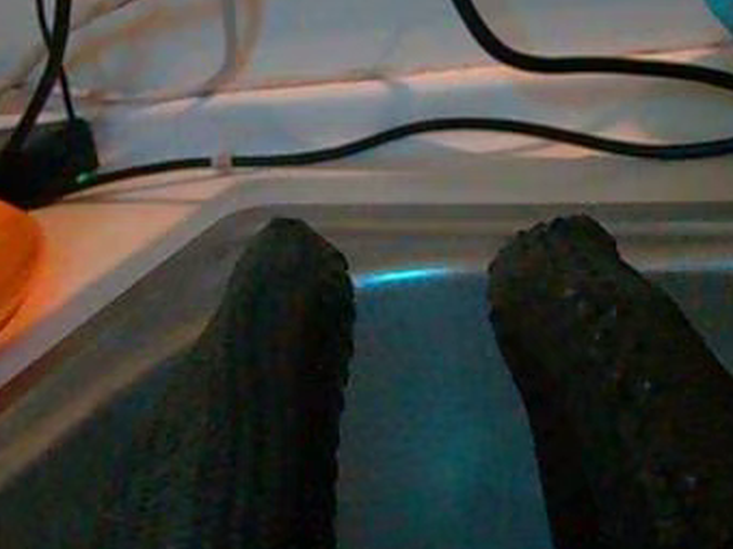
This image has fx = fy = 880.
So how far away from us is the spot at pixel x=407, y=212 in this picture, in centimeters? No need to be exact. 35 cm
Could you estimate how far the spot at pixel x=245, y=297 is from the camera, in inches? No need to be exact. 3 in
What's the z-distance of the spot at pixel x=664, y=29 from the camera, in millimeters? 333 mm
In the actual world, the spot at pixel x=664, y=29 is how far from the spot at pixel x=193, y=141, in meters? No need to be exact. 0.25 m
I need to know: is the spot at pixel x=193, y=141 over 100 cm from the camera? No
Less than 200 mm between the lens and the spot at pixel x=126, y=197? No
